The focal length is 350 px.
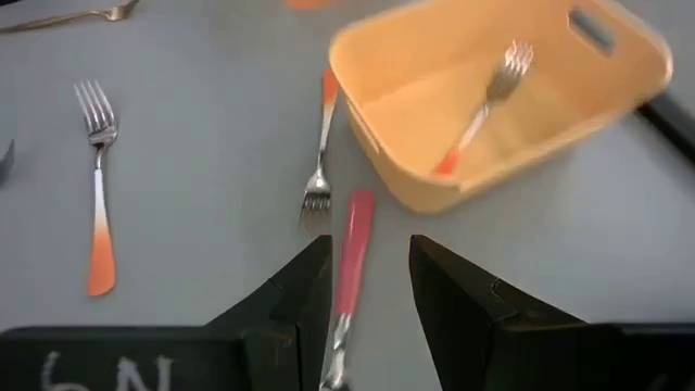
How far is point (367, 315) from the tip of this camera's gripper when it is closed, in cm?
14.7

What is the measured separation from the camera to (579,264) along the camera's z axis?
24.9cm

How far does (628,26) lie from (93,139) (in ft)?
1.44

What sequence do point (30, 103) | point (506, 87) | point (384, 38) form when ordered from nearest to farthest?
point (384, 38)
point (506, 87)
point (30, 103)

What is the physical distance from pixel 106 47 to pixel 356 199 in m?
0.34

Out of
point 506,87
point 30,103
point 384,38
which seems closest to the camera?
point 384,38

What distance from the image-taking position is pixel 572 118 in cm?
29.9

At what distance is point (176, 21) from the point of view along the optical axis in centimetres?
39.6

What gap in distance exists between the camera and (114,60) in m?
0.37

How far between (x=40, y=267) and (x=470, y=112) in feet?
1.22

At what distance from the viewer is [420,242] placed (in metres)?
0.10

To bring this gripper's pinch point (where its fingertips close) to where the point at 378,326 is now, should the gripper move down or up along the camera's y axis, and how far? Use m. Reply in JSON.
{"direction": "down", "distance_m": 0.070}

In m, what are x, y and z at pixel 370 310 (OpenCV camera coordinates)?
(0.016, 0.079, 0.244)

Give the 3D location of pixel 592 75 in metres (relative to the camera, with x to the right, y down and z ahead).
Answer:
(0.194, -0.095, 0.278)

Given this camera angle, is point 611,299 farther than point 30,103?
No

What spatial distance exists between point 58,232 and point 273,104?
0.21 m

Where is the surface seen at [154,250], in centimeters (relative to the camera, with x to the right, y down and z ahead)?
(-14.9, 4.2, 27.1)

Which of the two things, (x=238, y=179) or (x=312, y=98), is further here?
(x=312, y=98)

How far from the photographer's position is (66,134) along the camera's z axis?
32.9 cm

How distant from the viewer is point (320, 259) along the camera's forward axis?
0.286ft

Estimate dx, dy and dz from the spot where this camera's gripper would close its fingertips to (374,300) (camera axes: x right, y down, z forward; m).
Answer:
(0.008, 0.054, 0.137)

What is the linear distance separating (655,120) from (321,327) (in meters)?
0.34

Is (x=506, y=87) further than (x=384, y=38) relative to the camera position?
Yes

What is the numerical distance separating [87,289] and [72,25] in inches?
12.92

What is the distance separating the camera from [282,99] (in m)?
0.33

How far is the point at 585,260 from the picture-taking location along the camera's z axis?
25.0cm

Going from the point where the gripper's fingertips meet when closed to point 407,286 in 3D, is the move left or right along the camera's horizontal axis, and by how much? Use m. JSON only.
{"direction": "right", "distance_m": 0.032}
